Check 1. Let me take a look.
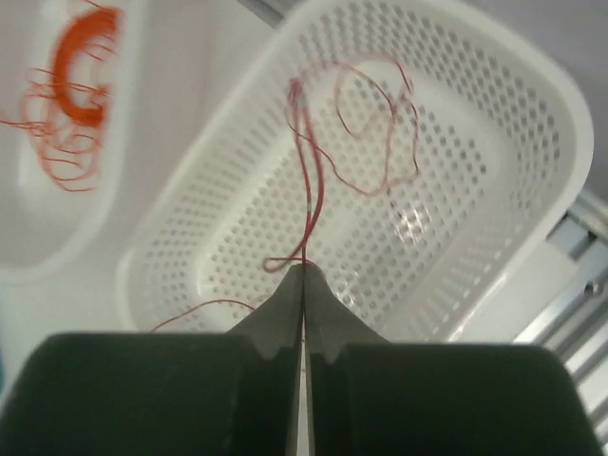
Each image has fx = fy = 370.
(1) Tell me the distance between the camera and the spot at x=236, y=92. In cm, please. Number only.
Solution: 29
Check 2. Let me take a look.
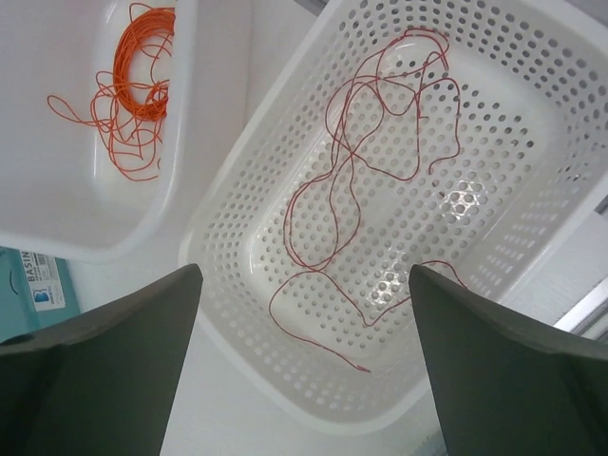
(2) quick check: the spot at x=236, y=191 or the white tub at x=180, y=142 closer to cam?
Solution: white tub at x=180, y=142
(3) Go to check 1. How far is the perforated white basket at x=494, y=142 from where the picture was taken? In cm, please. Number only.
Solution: 32
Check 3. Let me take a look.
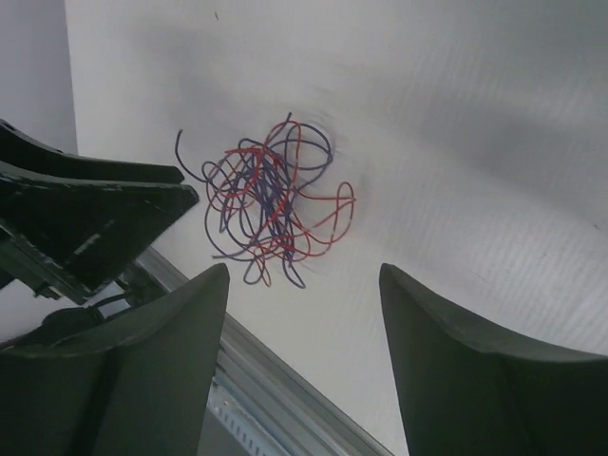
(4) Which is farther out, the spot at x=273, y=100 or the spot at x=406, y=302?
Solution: spot at x=273, y=100
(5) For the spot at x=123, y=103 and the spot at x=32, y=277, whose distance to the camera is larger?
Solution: spot at x=123, y=103
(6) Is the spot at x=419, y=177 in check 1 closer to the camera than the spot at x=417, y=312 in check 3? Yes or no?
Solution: no
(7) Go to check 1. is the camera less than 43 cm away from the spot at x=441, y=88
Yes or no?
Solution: yes
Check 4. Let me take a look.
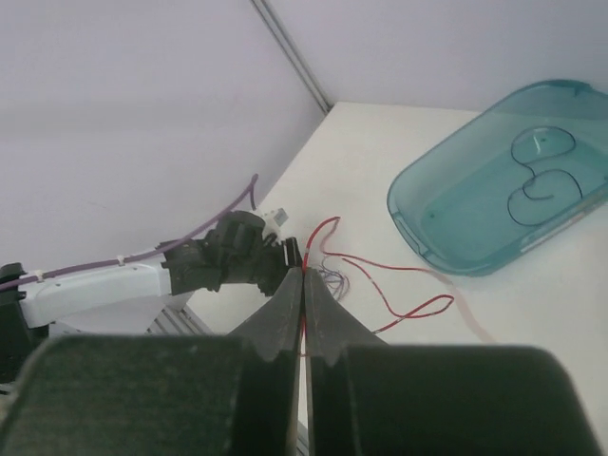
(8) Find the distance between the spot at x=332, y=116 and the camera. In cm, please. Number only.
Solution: 105
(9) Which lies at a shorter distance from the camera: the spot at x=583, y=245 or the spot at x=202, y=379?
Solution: spot at x=202, y=379
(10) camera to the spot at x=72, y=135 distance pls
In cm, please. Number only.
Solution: 73
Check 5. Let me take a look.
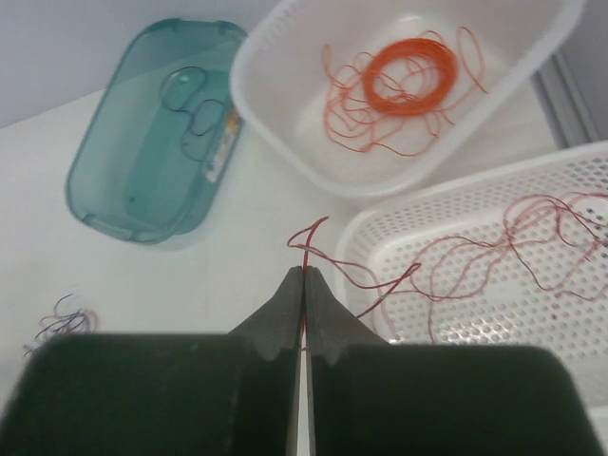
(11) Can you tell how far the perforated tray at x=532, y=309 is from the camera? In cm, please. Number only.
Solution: 42
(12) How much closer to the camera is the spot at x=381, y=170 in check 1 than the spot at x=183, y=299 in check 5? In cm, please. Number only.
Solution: 22
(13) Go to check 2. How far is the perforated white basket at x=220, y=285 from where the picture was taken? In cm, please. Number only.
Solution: 37
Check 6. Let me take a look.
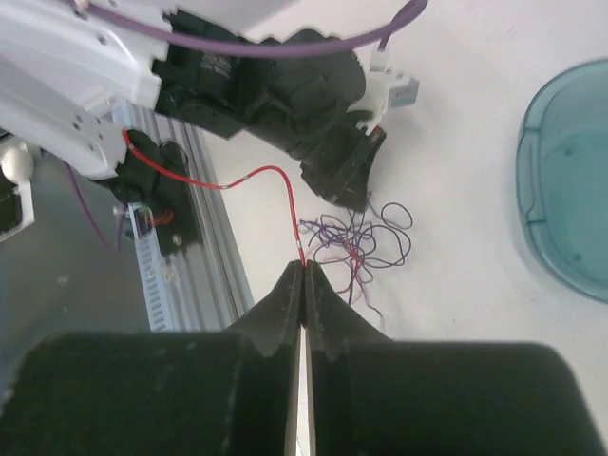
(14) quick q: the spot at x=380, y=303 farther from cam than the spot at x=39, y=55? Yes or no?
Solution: yes
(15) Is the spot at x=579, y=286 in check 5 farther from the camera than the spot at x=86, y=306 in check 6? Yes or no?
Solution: no
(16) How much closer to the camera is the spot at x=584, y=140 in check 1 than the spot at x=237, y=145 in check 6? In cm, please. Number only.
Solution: 36
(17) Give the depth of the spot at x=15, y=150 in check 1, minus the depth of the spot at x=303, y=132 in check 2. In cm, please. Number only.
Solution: 6
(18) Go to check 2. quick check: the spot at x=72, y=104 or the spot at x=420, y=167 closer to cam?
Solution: spot at x=420, y=167
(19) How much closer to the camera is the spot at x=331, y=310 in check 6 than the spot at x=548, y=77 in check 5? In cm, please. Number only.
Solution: 41
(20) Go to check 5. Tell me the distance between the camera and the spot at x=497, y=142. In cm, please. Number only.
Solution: 49
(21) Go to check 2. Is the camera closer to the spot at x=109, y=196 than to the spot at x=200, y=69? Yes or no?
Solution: no
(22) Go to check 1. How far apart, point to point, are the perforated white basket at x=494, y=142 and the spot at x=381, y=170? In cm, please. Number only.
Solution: 10
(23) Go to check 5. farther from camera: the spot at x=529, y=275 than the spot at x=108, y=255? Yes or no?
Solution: no
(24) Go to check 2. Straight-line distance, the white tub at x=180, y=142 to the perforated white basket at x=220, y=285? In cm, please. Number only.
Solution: 16
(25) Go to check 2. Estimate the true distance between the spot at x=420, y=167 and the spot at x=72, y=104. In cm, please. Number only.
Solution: 43
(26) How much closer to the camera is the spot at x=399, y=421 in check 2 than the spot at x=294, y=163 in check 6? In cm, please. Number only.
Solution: 19
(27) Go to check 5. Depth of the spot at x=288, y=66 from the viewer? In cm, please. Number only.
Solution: 51
